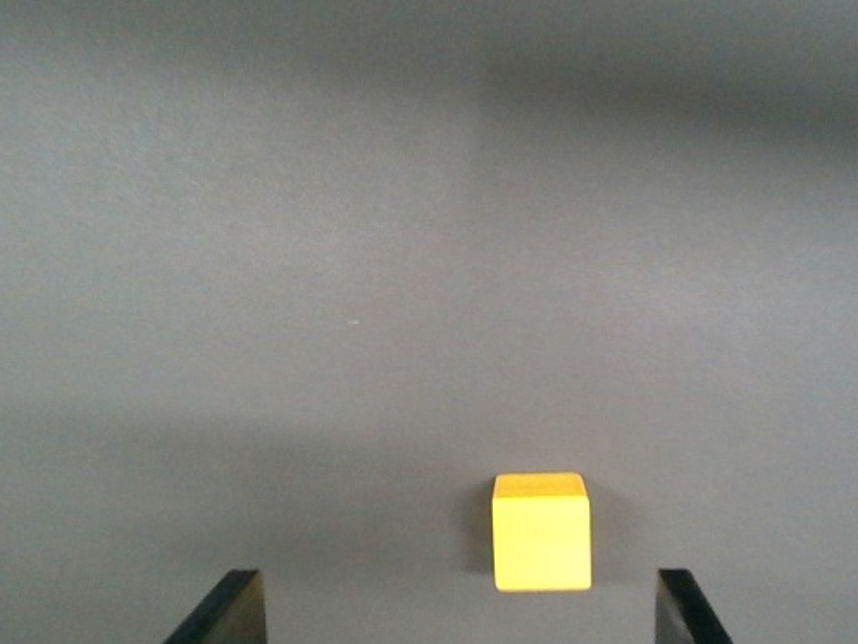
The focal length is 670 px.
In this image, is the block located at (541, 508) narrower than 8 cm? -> Yes.
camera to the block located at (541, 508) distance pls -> 34.2 cm.
